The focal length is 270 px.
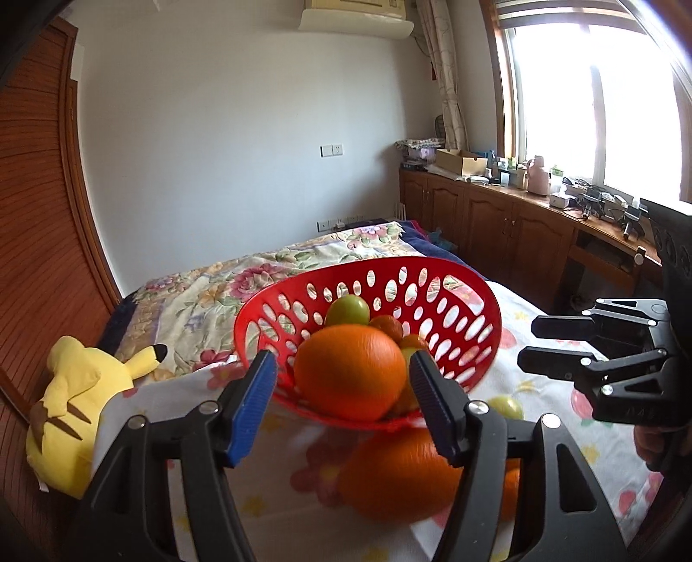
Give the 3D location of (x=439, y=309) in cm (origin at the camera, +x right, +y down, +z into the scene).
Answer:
(11.3, 2.7, 30.0)

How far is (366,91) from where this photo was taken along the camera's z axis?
5.449 feet

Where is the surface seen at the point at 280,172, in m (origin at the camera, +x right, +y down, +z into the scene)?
(-0.468, -0.838, 1.783)

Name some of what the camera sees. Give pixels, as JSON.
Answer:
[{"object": "yellow plush", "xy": [73, 397]}]

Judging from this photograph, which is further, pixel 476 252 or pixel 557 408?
pixel 476 252

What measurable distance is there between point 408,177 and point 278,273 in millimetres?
1474

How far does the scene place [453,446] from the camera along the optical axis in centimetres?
6.3

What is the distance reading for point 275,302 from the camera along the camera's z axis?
0.941 feet

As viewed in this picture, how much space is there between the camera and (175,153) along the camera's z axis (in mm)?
1419

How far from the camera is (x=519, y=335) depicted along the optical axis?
312 mm

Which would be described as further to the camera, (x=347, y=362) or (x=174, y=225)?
(x=174, y=225)

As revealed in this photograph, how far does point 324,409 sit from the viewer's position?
0.558 feet

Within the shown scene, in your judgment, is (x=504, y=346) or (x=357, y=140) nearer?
(x=504, y=346)

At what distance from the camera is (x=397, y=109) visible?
5.935 ft

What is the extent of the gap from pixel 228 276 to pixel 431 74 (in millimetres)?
2328

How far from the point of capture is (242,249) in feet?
6.412

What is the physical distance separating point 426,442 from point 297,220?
2.008m

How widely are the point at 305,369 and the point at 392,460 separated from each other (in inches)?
3.41
